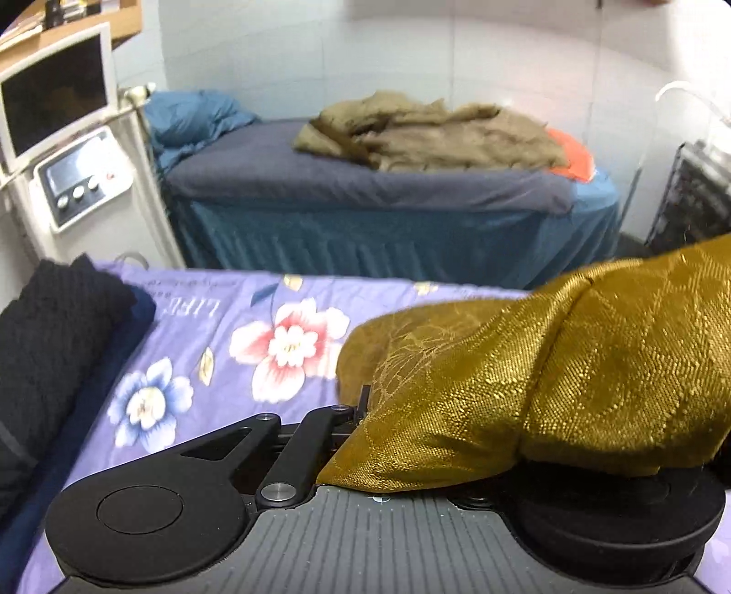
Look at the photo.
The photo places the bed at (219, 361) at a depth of 40.4 cm.
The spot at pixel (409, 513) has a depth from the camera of 5.6 cm.
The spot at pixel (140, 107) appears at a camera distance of 57.6 cm.
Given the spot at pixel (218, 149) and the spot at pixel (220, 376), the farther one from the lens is the spot at pixel (218, 149).
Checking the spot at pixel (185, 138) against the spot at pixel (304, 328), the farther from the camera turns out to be the spot at pixel (185, 138).
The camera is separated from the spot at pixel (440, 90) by 119.3 cm.
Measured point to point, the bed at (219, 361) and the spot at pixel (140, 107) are 71.4 cm apart.
